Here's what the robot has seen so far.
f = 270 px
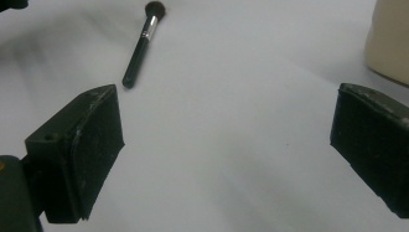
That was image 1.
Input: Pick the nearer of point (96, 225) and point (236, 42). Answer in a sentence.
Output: Of point (96, 225) and point (236, 42), the one in front from the camera's view is point (96, 225).
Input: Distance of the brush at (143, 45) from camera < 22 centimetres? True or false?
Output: false
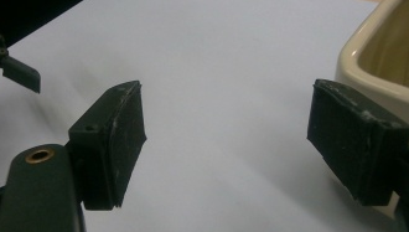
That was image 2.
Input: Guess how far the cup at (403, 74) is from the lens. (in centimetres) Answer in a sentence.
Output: Measured from the camera, the cup at (403, 74) is 15.6 centimetres away.
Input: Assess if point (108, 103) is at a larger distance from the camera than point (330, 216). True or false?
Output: false
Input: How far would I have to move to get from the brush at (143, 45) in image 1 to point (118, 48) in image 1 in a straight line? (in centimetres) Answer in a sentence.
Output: The distance of the brush at (143, 45) in image 1 from point (118, 48) in image 1 is about 4.3 centimetres.
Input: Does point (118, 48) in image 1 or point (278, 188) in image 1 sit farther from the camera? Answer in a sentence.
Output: Depth comparison of point (118, 48) in image 1 and point (278, 188) in image 1: the farther is point (118, 48) in image 1.
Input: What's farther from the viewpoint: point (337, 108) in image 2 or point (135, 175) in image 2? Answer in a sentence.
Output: Between point (337, 108) in image 2 and point (135, 175) in image 2, the one lying at greater depth is point (135, 175) in image 2.
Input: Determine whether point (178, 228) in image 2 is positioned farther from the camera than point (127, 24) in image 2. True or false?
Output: false
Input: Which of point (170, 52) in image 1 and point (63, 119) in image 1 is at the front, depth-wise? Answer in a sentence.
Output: Between point (170, 52) in image 1 and point (63, 119) in image 1, the one that comes first in depth is point (63, 119) in image 1.
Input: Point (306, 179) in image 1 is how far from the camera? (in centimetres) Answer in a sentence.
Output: Point (306, 179) in image 1 is at a depth of 17.3 centimetres.
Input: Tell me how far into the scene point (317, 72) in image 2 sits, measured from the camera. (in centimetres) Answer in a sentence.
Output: The distance from the camera to point (317, 72) in image 2 comes out to 25.0 centimetres.
